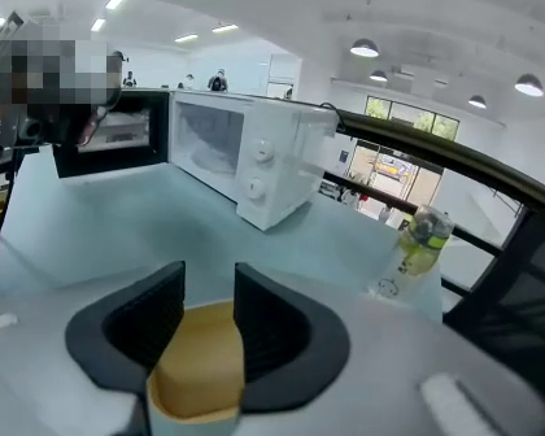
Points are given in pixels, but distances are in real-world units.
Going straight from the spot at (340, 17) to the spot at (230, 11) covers 11 feet.
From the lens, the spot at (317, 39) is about 13 feet away.
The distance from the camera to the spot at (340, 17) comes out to 11 feet.
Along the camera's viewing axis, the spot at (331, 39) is 15 feet out.
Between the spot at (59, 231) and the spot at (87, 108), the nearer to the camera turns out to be the spot at (87, 108).
